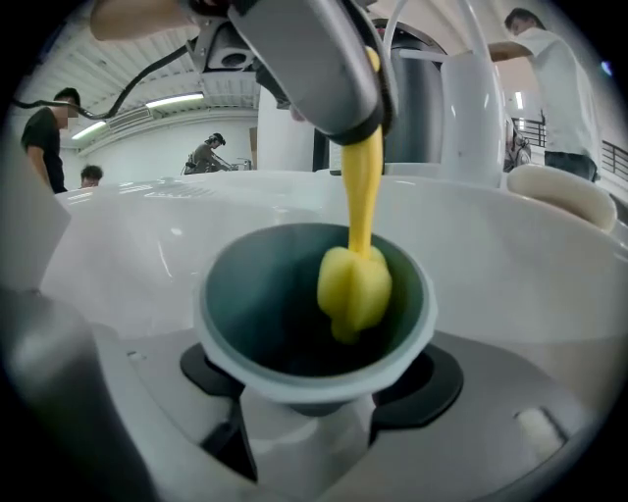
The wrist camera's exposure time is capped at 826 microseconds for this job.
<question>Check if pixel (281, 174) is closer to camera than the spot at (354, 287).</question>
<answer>No.</answer>
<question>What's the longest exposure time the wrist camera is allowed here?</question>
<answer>The exposure time is capped at 826 microseconds.</answer>
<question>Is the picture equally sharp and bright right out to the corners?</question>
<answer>No, the corners are black and the edges look distorted, as with a fisheye lens.</answer>
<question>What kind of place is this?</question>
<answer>A large indoor workspace</answer>
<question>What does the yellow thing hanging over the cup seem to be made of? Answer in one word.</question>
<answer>Plastic</answer>
